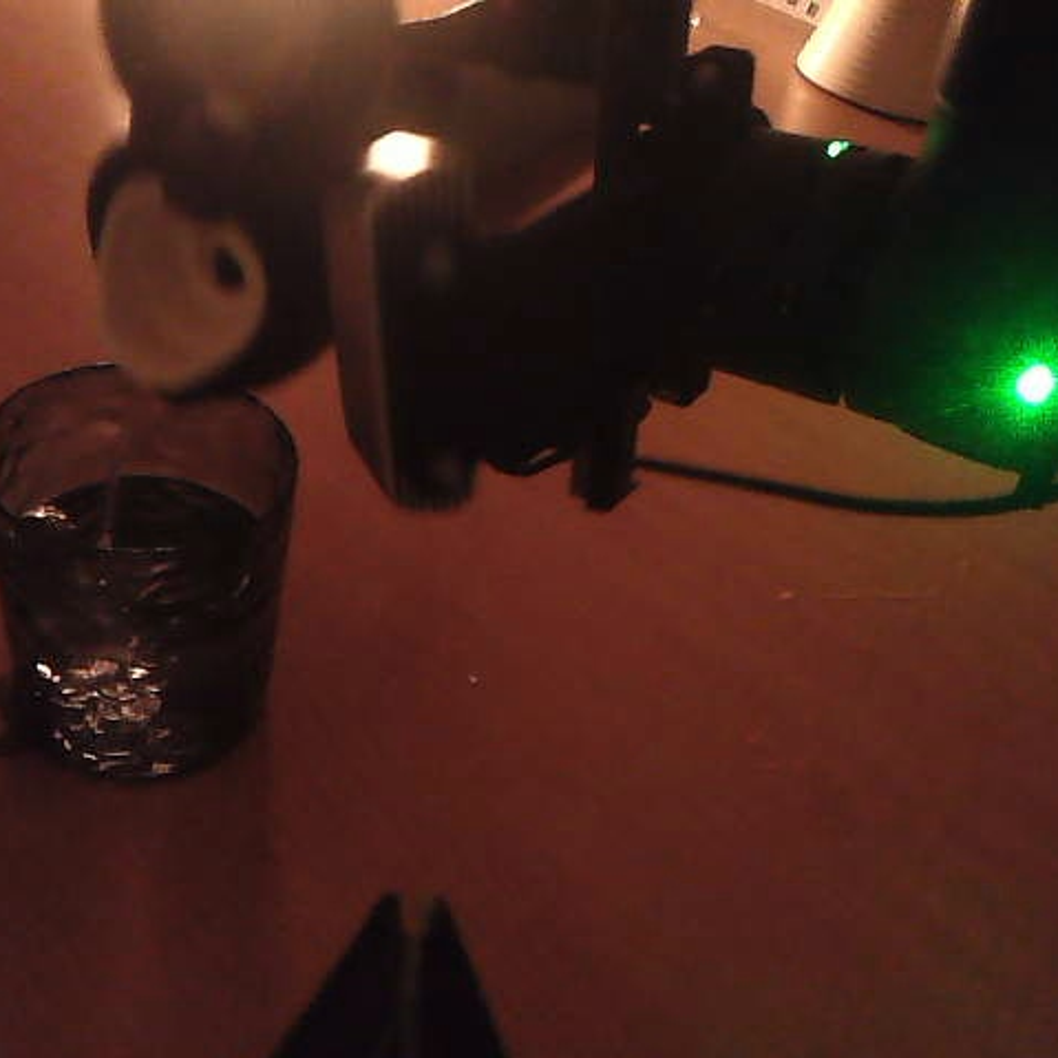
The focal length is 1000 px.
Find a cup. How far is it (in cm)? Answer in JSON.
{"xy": [124, 520], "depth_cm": 28.5}
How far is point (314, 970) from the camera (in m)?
0.261
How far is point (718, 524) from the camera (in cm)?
43.8
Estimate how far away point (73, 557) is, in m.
0.226
